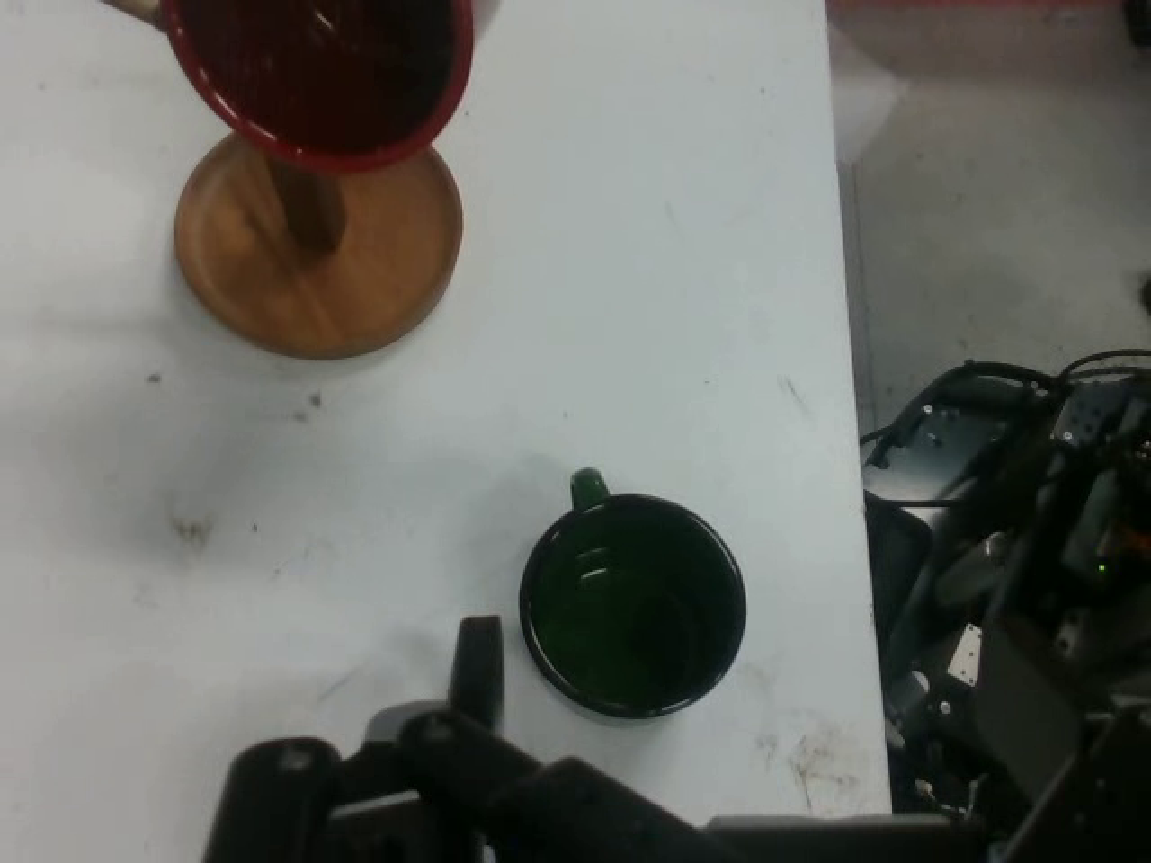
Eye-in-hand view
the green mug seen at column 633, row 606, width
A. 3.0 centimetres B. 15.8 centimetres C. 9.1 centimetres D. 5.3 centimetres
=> C. 9.1 centimetres
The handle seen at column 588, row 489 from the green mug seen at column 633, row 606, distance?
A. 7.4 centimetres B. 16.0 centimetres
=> A. 7.4 centimetres
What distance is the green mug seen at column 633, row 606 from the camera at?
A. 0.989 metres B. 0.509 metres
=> B. 0.509 metres
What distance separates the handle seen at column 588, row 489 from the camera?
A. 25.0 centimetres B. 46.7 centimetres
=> B. 46.7 centimetres
